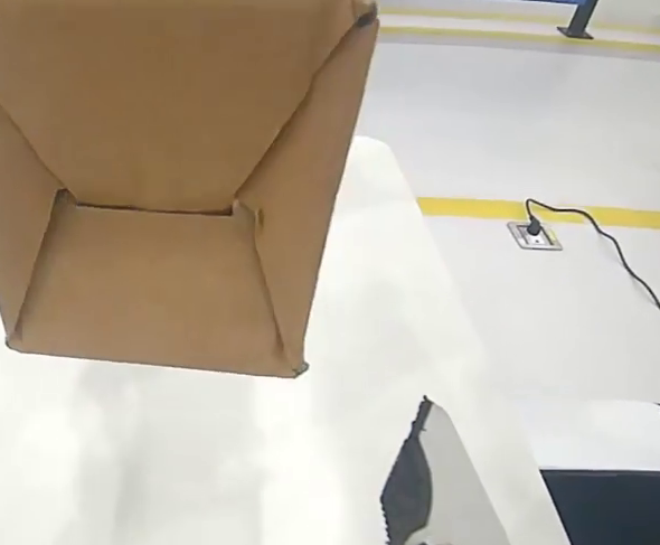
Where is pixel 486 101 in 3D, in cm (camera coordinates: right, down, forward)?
(59.1, -66.4, 257.2)

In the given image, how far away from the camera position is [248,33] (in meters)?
0.098

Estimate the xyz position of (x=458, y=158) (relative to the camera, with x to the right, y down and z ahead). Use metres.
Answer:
(0.415, -0.376, 2.150)

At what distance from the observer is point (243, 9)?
0.314ft

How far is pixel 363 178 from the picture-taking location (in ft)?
2.157

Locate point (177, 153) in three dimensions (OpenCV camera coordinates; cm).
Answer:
(-3.0, -2.5, 11.2)

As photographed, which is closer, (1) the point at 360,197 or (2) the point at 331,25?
(2) the point at 331,25

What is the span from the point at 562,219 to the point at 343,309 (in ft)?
5.261

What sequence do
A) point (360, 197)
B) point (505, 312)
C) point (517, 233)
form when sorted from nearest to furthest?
point (360, 197) < point (505, 312) < point (517, 233)

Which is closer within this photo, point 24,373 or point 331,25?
point 331,25

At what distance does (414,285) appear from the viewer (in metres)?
0.519

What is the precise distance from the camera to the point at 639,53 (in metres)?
3.306

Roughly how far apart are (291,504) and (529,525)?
14.5 centimetres

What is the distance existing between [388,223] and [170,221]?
0.477m

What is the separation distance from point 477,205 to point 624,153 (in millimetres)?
765

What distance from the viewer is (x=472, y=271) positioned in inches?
64.72

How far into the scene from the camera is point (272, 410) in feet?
1.208

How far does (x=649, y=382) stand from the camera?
1.425 metres

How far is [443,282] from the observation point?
0.533 meters

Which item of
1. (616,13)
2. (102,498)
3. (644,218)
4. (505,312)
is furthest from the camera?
(616,13)

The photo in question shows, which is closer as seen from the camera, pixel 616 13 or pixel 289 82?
pixel 289 82

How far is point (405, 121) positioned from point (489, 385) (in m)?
2.007
